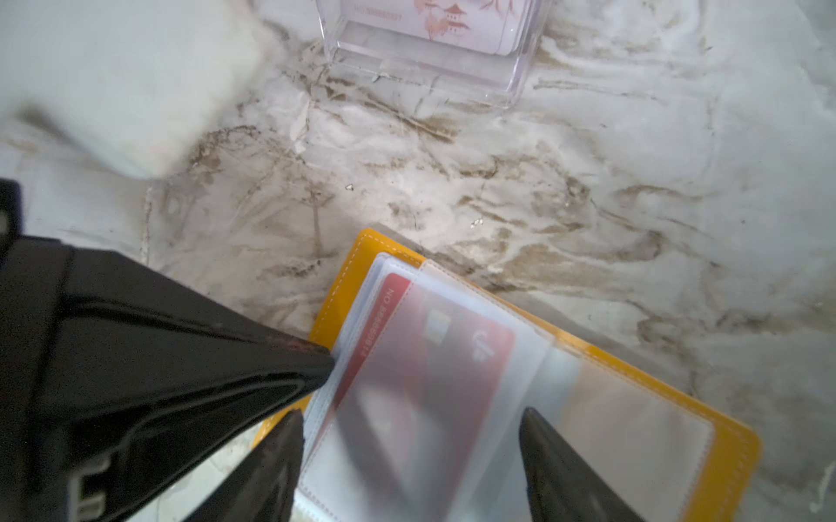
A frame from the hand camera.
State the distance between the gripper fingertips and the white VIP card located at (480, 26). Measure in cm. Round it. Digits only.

16

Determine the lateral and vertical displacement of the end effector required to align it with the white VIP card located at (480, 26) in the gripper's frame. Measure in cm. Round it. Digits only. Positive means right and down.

3, -12

